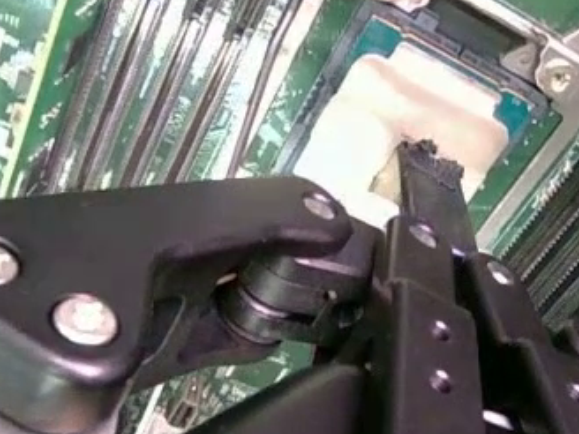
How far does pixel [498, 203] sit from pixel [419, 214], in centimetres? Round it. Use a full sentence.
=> The real-world distance between pixel [419, 214] and pixel [498, 203] is approximately 6 cm.
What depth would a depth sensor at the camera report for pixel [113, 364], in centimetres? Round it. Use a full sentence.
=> Pixel [113, 364] lies at roughly 7 cm from the camera.
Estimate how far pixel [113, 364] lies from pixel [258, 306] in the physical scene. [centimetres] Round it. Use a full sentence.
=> The 3D distance between pixel [258, 306] and pixel [113, 364] comes to 4 cm.
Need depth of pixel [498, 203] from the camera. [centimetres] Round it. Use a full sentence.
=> In this image, the depth of pixel [498, 203] is roughly 18 cm.
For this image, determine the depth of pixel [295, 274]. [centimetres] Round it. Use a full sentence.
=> Pixel [295, 274] is at a depth of 11 cm.
